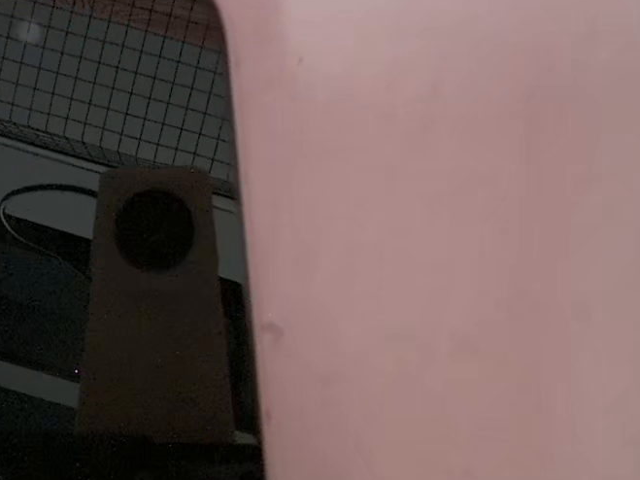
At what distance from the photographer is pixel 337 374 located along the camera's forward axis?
0.354ft

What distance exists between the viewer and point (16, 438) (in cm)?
9.2

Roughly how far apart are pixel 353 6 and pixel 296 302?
0.04 metres

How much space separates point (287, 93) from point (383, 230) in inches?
0.98

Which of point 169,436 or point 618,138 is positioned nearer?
point 169,436

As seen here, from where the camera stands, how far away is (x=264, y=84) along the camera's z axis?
4.15 inches

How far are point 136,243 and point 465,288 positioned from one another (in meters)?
0.05

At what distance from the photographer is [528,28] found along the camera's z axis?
0.378 ft

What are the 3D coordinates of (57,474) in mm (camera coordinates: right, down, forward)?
(-41, 34, 94)

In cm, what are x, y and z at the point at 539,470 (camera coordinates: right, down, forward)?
(3.3, 3.5, 11.6)

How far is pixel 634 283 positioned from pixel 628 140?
21 millimetres

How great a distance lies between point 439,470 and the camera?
112mm

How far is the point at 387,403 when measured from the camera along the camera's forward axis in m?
0.11

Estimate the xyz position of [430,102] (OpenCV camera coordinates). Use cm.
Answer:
(1.5, -1.9, 11.2)

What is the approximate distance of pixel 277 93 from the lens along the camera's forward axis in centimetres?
10.6

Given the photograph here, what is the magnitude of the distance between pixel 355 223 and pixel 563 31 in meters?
0.04

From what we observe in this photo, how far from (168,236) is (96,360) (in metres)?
0.02

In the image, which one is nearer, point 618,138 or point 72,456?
point 72,456

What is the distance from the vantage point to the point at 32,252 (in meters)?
0.09

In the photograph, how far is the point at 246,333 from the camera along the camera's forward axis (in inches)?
4.02
